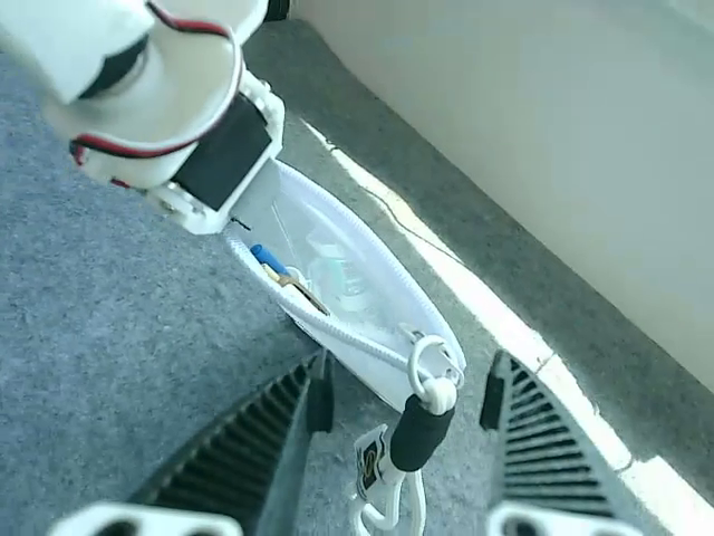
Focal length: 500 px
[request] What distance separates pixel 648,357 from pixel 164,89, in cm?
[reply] roughly 47.8 cm
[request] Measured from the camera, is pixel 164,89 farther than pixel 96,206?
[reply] no
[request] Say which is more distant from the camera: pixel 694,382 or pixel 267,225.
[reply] pixel 694,382
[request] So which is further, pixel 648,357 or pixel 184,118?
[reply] pixel 648,357
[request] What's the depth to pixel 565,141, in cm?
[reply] roughly 48.9 cm
